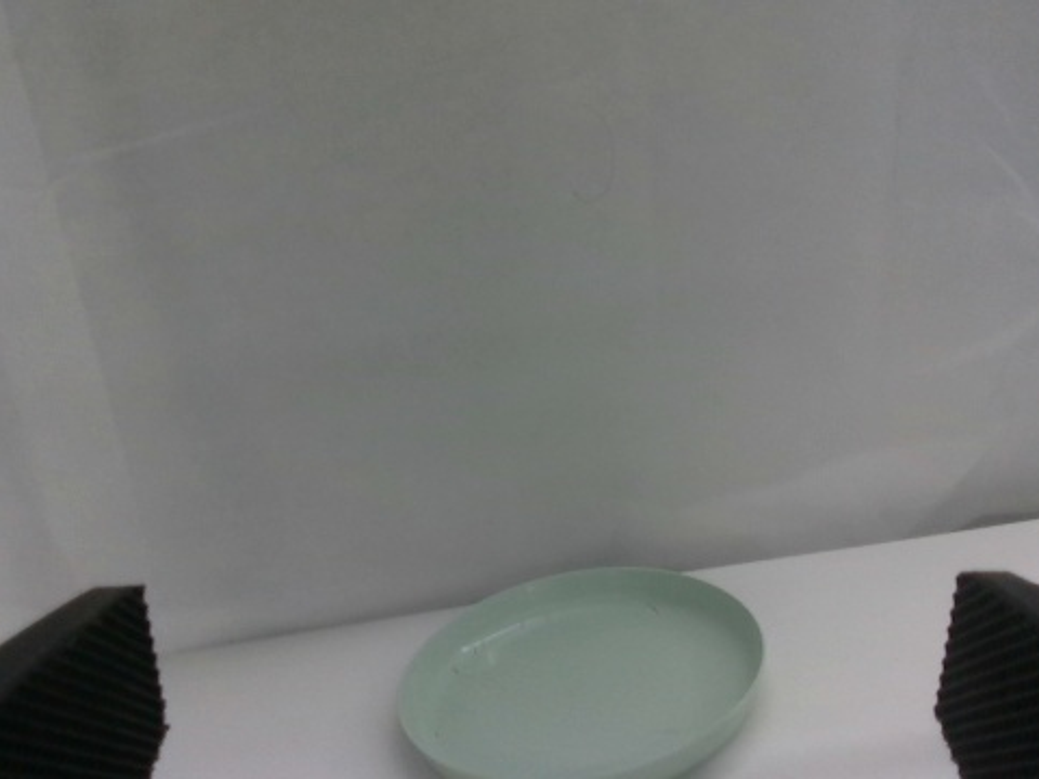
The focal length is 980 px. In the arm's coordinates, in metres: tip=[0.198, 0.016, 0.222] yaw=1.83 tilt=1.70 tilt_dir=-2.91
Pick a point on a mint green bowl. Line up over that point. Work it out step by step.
Mint green bowl: pixel (583, 682)
Going straight down, the gripper lands: below the picture
Offset right in the picture: about -0.009 m
Offset up in the picture: about 0.353 m
Picture right, in the arm's axes = (cos(yaw), sin(yaw)) = (cos(1.83), sin(1.83)) = (-0.256, 0.967)
Picture up, in the arm's axes = (-sin(yaw), cos(yaw)) = (-0.967, -0.256)
Move = offset right * picture right + offset up * picture up = -0.009 * (-0.256, 0.967) + 0.353 * (-0.967, -0.256) = (-0.339, -0.099) m
Goal = tip + move = (0.198, 0.016) + (-0.339, -0.099) = (-0.141, -0.083) m
Length of the move = sqrt((-0.339)^2 + (-0.099)^2) = 0.353 m
Already lined up (within 0.02 m)? 0.353 >= 0.02, so no
